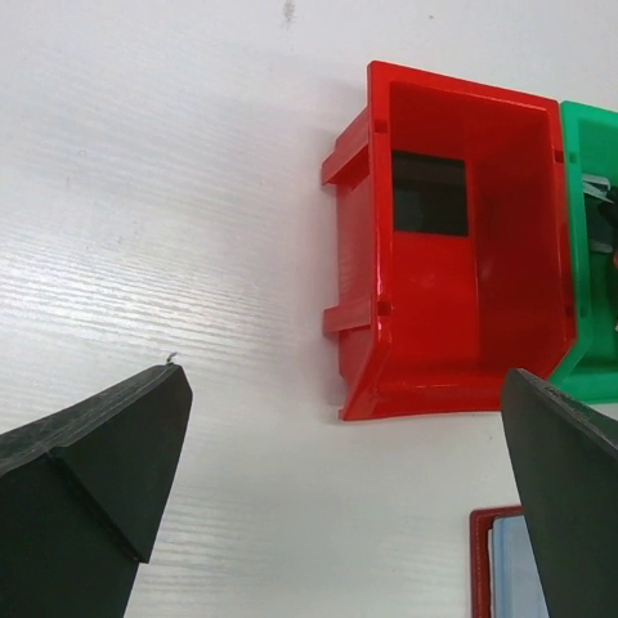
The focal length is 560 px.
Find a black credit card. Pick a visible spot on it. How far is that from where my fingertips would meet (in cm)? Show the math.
Where the fingertips would meet: pixel (342, 377), depth ≈ 14.9 cm
Black credit card: pixel (429, 193), depth ≈ 37.0 cm
Ahead = object depth - fingertip depth = 37.0 - 14.9 = 22.1 cm
Right of the fingertips ≈ 5.0 cm
Down from the fingertips ≈ -9.7 cm
Total distance = √(ahead² + right² + down²) = √(22.1² + 5.0² + (-9.7)²) = 24.6 cm
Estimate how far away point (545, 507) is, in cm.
11.2
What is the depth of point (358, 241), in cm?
29.4
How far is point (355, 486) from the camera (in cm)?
32.6
